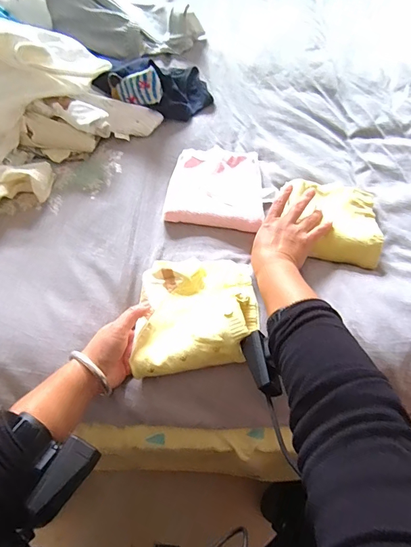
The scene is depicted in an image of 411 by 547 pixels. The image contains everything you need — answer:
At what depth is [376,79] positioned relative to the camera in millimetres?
767

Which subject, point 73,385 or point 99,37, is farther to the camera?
point 99,37

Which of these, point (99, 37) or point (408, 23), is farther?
point (408, 23)

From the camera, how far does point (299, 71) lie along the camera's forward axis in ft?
2.491

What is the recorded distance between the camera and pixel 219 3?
901 mm

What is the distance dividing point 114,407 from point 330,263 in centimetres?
35.2

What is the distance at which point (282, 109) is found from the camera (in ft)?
2.340

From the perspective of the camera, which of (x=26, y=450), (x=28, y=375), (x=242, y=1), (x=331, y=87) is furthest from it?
(x=242, y=1)

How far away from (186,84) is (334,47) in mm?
354

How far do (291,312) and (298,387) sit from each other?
0.079m

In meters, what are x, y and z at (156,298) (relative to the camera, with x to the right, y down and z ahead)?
(-0.064, 0.033, 0.497)

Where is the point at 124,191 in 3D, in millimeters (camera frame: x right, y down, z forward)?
(-130, -131, 607)

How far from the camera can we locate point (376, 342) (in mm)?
469

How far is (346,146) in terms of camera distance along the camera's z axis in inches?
27.52

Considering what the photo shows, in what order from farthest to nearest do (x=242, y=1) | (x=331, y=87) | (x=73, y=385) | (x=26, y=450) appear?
(x=242, y=1)
(x=331, y=87)
(x=73, y=385)
(x=26, y=450)

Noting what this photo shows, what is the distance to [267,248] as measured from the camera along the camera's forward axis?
50.2 centimetres

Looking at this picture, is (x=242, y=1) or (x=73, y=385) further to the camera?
(x=242, y=1)

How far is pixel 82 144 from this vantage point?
643 millimetres

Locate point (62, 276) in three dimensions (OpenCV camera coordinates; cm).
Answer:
(-19.8, 0.4, 52.6)

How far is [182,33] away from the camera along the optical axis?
0.782 m

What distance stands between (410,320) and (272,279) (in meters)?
0.187

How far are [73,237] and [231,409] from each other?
1.085ft

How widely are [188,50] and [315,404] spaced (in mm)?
775
